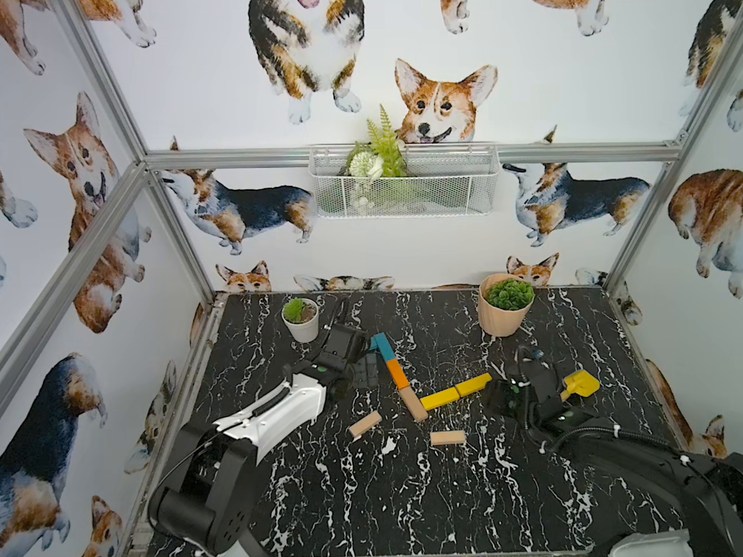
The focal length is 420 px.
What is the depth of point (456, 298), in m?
1.229
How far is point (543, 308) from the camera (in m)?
1.207
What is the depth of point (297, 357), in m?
1.100
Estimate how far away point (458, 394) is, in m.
1.010
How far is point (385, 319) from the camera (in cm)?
117.9
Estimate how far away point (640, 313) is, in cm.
116.2
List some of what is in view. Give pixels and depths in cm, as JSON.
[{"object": "orange block", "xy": [399, 377], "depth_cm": 104.3}, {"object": "small green plant", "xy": [294, 308], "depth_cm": 105.3}, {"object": "green succulent plant", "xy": [509, 294], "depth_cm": 106.4}]
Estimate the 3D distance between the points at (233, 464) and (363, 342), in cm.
33.3
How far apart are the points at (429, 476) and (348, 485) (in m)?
0.169
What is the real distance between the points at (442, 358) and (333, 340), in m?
0.439
